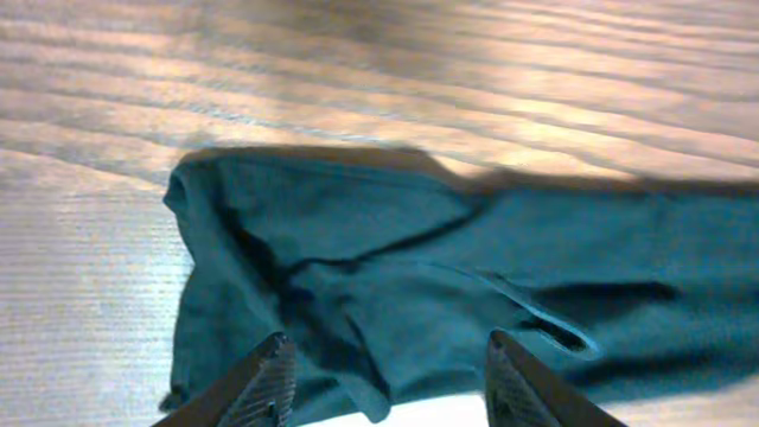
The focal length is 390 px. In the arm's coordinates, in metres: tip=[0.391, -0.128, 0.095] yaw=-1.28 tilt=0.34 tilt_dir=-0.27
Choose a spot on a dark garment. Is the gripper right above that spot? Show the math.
Dark garment: pixel (362, 260)
Spot straight below the gripper: (343, 248)
Error right in the picture: about 0.010 m
Error up in the picture: about -0.007 m
Picture right, in the arm's axes = (cos(yaw), sin(yaw)) = (cos(-1.28), sin(-1.28)) = (0.287, -0.958)
Picture up, in the arm's axes = (-sin(yaw), cos(yaw)) = (0.958, 0.287)
Move = error right * picture right + error up * picture up = 0.010 * (0.287, -0.958) + (-0.007) * (0.958, 0.287) = (-0.004, -0.012) m
Target = tip + move = (0.391, -0.128) + (-0.004, -0.012) = (0.387, -0.140) m
Distance to move = sqrt((-0.004)^2 + (-0.012)^2) = 0.013 m
Lined up (within 0.02 m)? 0.013 < 0.02, so yes
